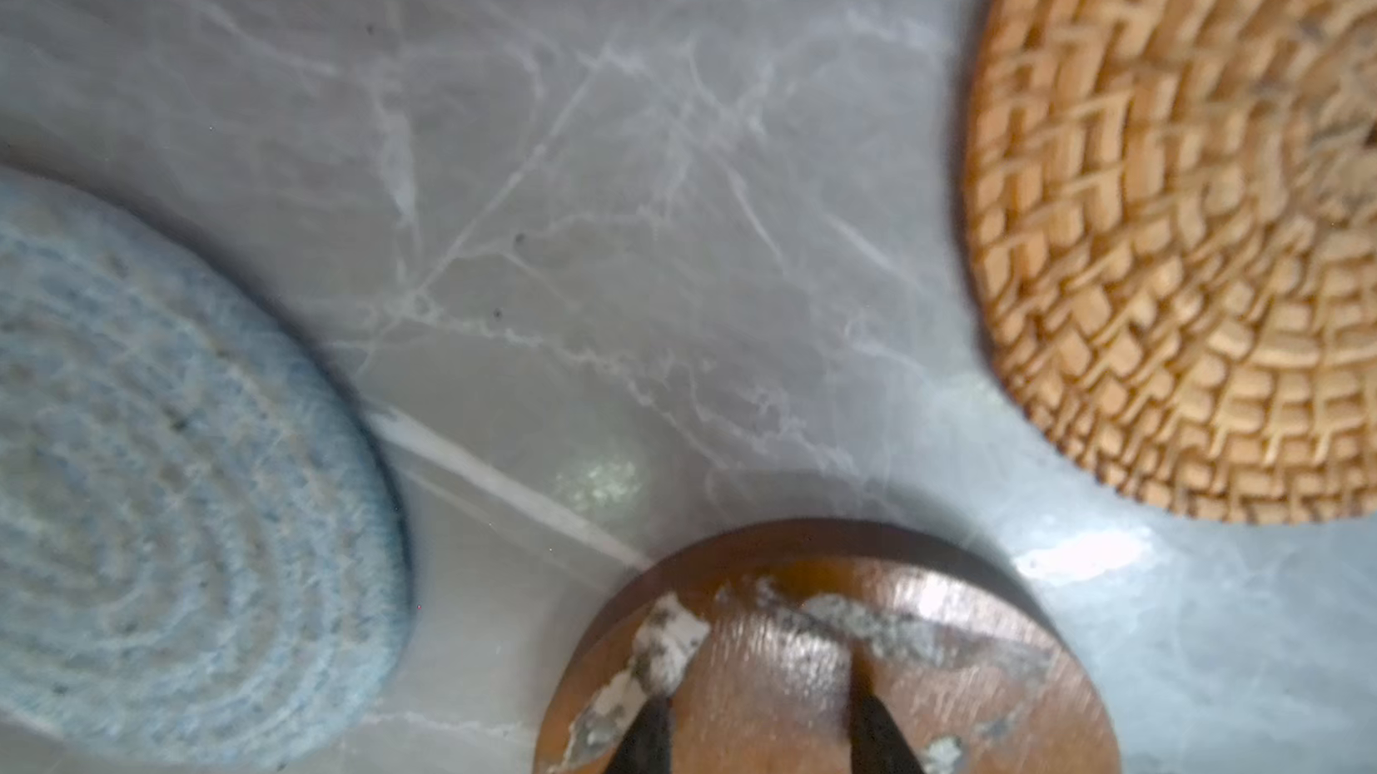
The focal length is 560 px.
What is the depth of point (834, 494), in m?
0.096
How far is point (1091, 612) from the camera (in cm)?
10.3
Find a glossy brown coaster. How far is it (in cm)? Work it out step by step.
Position in the image: (791, 596)
Edges: (544, 720), (1108, 720)
Apparent size = 1108 - 544 = 564 px
Actual size ~ 9.7 cm
Depth = focal length * actual size / apparent size = 560 * 9.7 / 564 = 9.6 cm
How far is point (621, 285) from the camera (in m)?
0.085
